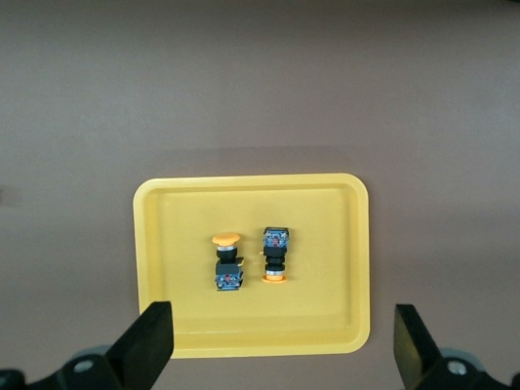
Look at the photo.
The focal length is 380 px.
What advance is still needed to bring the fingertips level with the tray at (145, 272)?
The forward offset of the tray at (145, 272) from the gripper's fingertips along the gripper's pointing direction is 367mm.
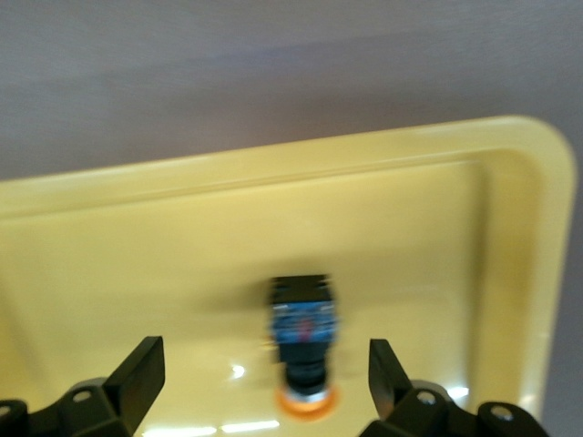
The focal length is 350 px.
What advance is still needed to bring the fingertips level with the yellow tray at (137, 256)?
The forward offset of the yellow tray at (137, 256) from the gripper's fingertips along the gripper's pointing direction is 39mm.
